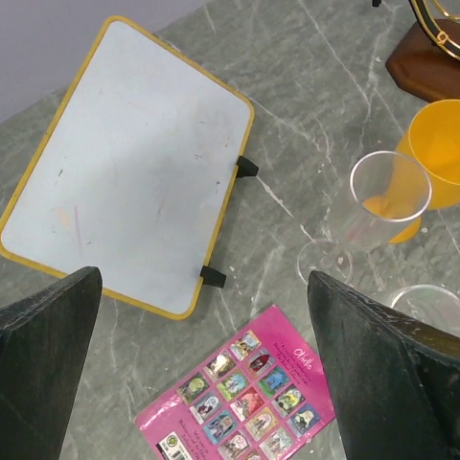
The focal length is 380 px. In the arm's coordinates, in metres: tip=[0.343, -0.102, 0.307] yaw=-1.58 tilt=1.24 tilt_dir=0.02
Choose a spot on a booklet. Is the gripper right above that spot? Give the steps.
Booklet: pixel (256, 402)
Where the gripper would land: (231, 342)
Offset right in the image ≈ 0.026 m
Offset up in the image ≈ -0.061 m
Image right, in the arm's axes = (cos(yaw), sin(yaw)) = (cos(-1.58), sin(-1.58)) = (-0.009, -1.000)
Image up, in the arm's axes = (-sin(yaw), cos(yaw)) = (1.000, -0.009)
Move = offset right × image right + offset up × image up = 0.026 × (-0.009, -1.000) + (-0.061) × (1.000, -0.009) = (-0.061, -0.025) m
Goal = tip + move = (0.343, -0.102) + (-0.061, -0.025) = (0.282, -0.127) m
Distance to move = √((-0.061)² + (-0.025)²) = 0.066 m
Lined up (within 0.02 m)? 0.066 ≥ 0.02, so no
